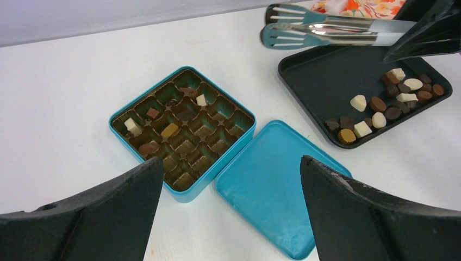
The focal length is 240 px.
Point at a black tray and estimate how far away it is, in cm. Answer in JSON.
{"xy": [329, 73], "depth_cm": 53.6}
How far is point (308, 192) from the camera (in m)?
0.131
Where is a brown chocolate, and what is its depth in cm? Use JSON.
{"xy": [378, 106], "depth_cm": 47.9}
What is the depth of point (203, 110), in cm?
41.2
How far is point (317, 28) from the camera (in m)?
0.303
